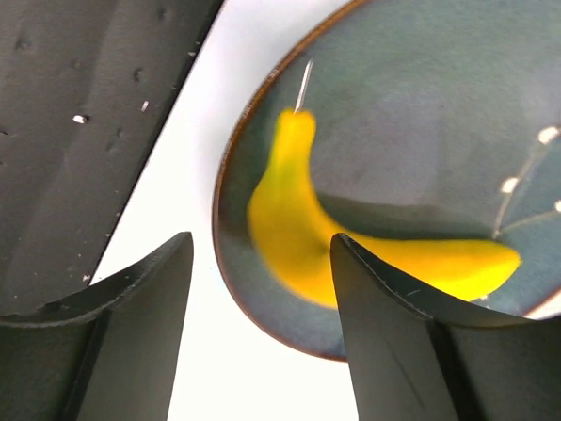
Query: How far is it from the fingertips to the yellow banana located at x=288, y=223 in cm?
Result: ~2.1 cm
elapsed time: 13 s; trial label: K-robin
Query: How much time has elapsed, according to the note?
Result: The elapsed time is 13 s.
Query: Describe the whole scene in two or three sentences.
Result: A yellow banana rests on a dark plate with a brown rim, which sits on a white surface. Two black gripper fingers reach in from the bottom of the view, and one of them overlaps the banana. A black surface with small dents fills the upper left.
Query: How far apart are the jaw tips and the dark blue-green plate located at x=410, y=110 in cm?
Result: ~8.8 cm
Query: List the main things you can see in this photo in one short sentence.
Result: I can see a banana, a dark plate, a white surface, a black surface with small dents, and two black gripper fingers.
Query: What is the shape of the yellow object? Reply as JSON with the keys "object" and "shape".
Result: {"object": "banana", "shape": "curved"}
